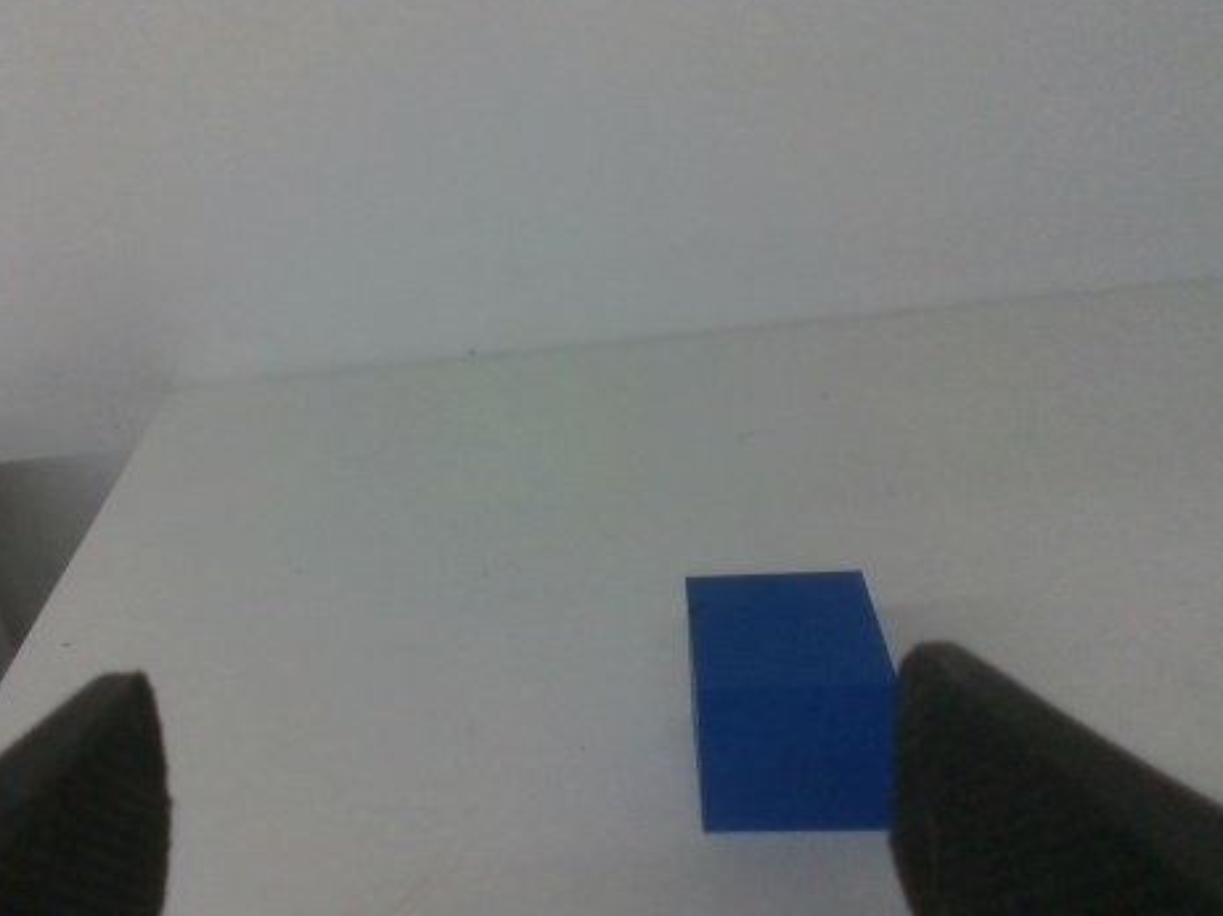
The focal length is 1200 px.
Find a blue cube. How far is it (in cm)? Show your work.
Pixel: (790, 700)
Opposite edges: (787, 576), (797, 830)
Size in pixels = sqrt((797 - 787)^2 + (830 - 576)^2) = 254 px
Actual size: about 6.9 cm
Depth = focal length * actual size / size in pixels = 1200 * 6.9 / 254 = 32.6 cm
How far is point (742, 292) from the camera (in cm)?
63.4
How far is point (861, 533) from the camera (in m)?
0.458
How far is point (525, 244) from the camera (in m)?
0.624
